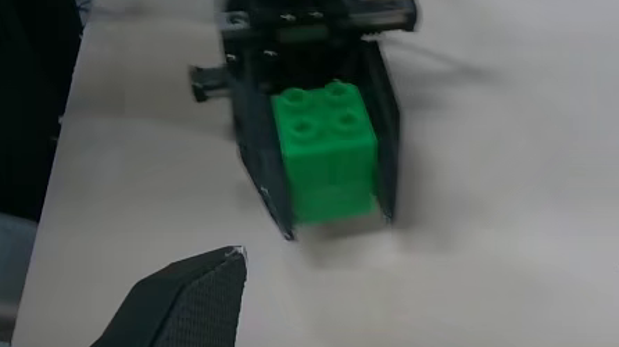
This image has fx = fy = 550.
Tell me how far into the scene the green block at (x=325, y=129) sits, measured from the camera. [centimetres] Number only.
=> 19
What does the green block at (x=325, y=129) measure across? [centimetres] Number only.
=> 3
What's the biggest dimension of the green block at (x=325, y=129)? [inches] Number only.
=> 2
